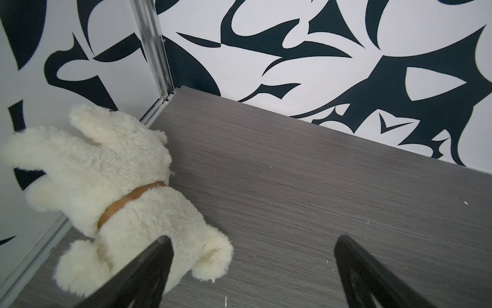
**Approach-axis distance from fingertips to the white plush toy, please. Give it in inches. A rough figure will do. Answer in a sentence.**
The remaining forward travel before the fingers are even with the white plush toy is 4 inches.

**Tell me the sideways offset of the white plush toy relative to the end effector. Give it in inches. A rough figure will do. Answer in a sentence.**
Laterally, the white plush toy lies away from the gripper tips by 7 inches to the left.

